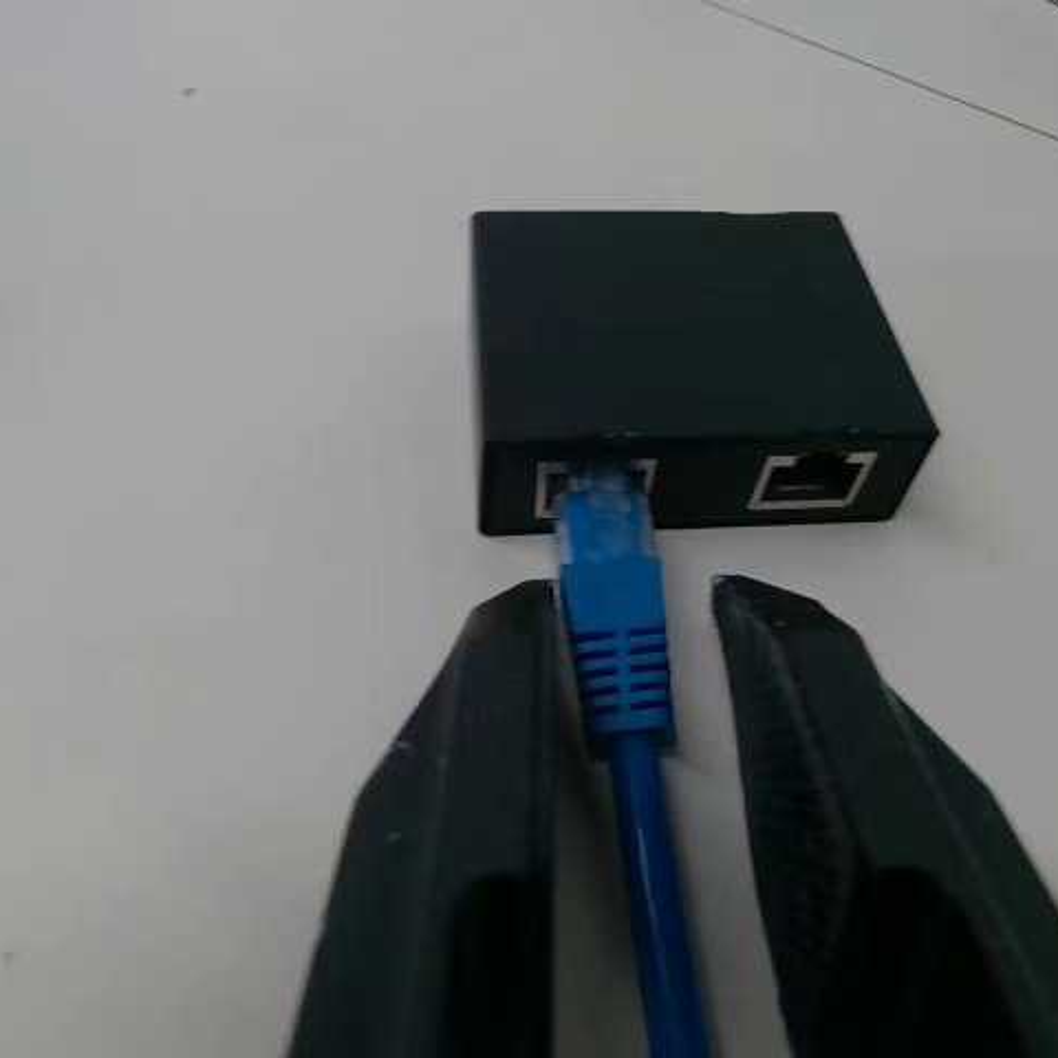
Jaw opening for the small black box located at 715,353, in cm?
5.8 cm
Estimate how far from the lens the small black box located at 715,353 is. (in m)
0.116 m
